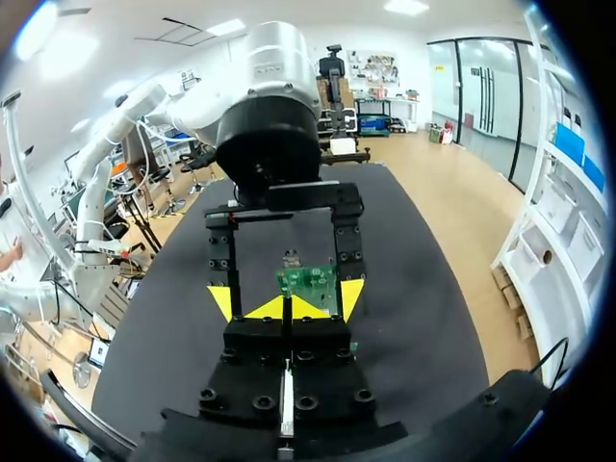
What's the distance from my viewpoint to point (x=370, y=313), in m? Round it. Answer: about 0.27 meters
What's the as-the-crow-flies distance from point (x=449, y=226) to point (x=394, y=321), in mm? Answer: about 1544 millimeters
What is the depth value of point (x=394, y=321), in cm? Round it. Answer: about 25 centimeters
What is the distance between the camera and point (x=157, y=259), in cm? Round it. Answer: about 45 centimeters
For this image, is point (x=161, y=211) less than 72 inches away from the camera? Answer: no
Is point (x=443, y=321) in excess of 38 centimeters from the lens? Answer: no
